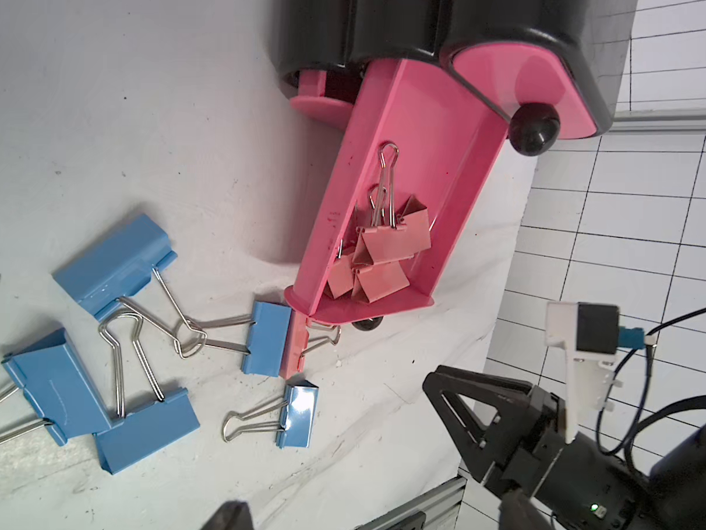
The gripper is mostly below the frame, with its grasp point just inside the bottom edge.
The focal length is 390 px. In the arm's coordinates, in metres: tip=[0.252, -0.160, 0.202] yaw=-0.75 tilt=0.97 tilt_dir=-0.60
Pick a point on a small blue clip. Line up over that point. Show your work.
Small blue clip: pixel (110, 273)
Spot straight below the gripper: (58, 324)
Gap right in the picture ≈ 0.023 m
Gap up in the picture ≈ 0.021 m
Picture right, in the arm's axes = (cos(yaw), sin(yaw)) = (cos(-0.75), sin(-0.75)) = (0.732, -0.682)
Picture up, in the arm's axes = (-sin(yaw), cos(yaw)) = (0.682, 0.732)
Move = gap right × picture right + gap up × picture up = 0.023 × (0.732, -0.682) + 0.021 × (0.682, 0.732) = (0.031, 0.000) m
Goal = tip + move = (0.252, -0.160) + (0.031, 0.000) = (0.283, -0.160) m
Distance to move = √(0.031² + 0.000²) = 0.031 m
Lined up before the move (within 0.02 m)? 0.031 ≥ 0.02, so no
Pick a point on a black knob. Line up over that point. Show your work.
Black knob: pixel (533, 127)
Spot straight below the gripper: (58, 324)
Gap right in the picture ≈ 0.212 m
Gap up in the picture ≈ 0.085 m
Picture right, in the arm's axes = (cos(yaw), sin(yaw)) = (cos(-0.75), sin(-0.75)) = (0.732, -0.682)
Picture up, in the arm's axes = (-sin(yaw), cos(yaw)) = (0.682, 0.732)
Move = gap right × picture right + gap up × picture up = 0.212 × (0.732, -0.682) + 0.085 × (0.682, 0.732) = (0.213, -0.082) m
Goal = tip + move = (0.252, -0.160) + (0.213, -0.082) = (0.465, -0.242) m
Distance to move = √(0.213² + (-0.082)²) = 0.228 m
Lined up before the move (within 0.02 m)? 0.228 ≥ 0.02, so no
